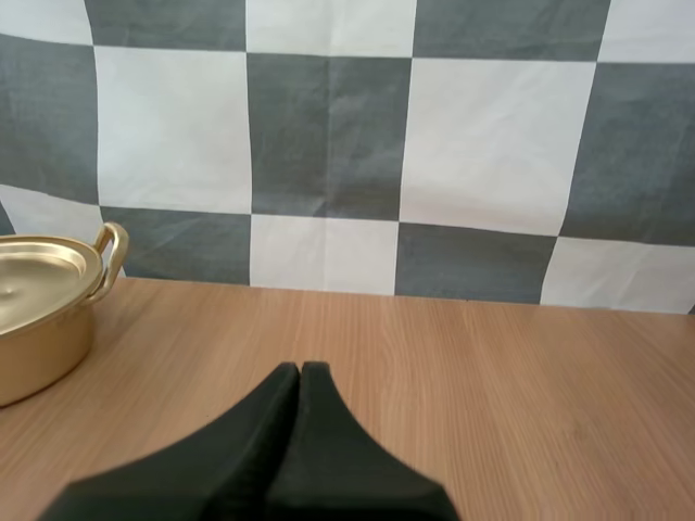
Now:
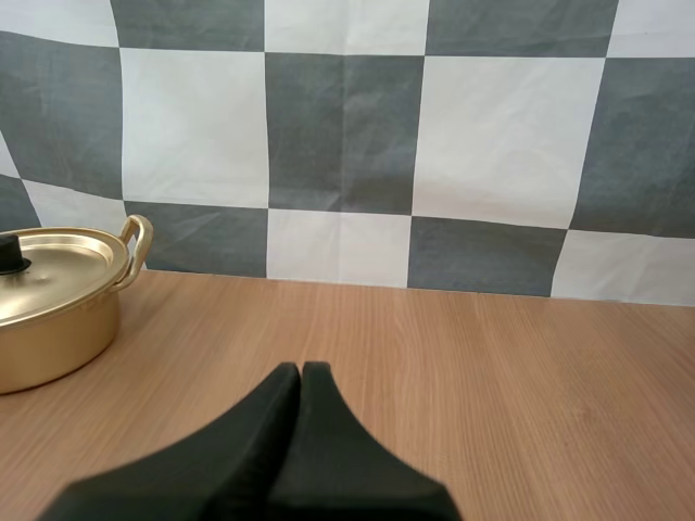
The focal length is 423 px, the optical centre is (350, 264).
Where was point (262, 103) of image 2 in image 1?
[244, 105]
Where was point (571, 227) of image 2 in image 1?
[561, 234]
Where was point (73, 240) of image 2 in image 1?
[44, 249]
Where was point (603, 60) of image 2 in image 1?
[594, 64]
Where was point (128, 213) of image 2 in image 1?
[104, 219]
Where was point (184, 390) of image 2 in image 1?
[160, 408]
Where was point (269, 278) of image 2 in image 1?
[253, 286]
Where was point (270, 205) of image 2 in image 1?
[253, 211]
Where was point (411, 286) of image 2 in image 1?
[398, 293]
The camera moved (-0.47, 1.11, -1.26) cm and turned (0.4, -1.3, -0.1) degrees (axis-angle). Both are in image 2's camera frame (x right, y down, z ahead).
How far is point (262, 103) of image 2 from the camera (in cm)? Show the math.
Same point in image 1: (244, 105)
Lens distortion: small
With the camera's turn undone = (244, 105) rotated by (-0.4, 1.3, 0.1) degrees = (255, 109)
Disparity in x = 255 - 262 = -7 px, too small to triangulate
Depth ~ 43.0 cm
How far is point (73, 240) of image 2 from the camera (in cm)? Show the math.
Same point in image 1: (44, 249)
Lens distortion: small
With the camera's turn undone = (44, 249) rotated by (-0.4, 1.3, 0.1) degrees = (58, 252)
Disparity in x = 58 - 73 = -15 px
Pixels from centre = 58 - 350 = -292 px
Depth = (focal length * move right - pixels from centre * move ahead) / disparity = (423 * (-0.47) - (-292) * (-1.26)) / (-15) = (-198.81 - 367.92) / (-15) = -566.73 / (-15) = 37.8 cm
